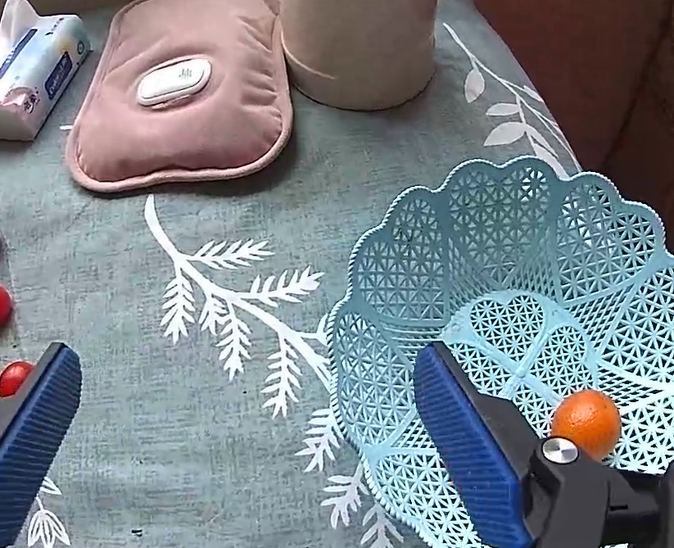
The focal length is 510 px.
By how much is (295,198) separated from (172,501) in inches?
7.90

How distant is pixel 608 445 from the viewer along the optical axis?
0.223 metres

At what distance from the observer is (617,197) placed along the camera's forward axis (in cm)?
26.3

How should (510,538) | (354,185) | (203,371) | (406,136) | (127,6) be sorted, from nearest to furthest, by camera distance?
(510,538), (203,371), (354,185), (406,136), (127,6)

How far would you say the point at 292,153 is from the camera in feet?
1.116

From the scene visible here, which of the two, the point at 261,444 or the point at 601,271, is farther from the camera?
the point at 601,271

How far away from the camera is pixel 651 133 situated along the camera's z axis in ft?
2.579

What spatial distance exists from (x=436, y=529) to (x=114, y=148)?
31.0cm

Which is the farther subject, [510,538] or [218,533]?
[218,533]

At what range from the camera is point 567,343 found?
278 millimetres

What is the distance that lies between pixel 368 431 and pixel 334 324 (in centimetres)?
5.2

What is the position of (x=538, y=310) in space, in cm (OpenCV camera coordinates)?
(12.3, 2.4, 28.9)

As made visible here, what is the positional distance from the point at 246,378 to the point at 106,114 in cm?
22.4

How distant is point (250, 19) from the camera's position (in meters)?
0.365

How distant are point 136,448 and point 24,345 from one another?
0.347 ft

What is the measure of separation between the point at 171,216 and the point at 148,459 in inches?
6.20

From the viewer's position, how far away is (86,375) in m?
0.268

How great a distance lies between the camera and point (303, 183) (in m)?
0.330

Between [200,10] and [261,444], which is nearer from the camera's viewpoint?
[261,444]

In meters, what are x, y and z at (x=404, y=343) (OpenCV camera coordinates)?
(0.037, 0.038, 0.272)

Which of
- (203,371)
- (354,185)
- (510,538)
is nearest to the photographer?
(510,538)

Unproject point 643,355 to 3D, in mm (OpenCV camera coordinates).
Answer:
(184, 52, 258)

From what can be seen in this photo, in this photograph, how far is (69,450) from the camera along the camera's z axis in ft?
0.807
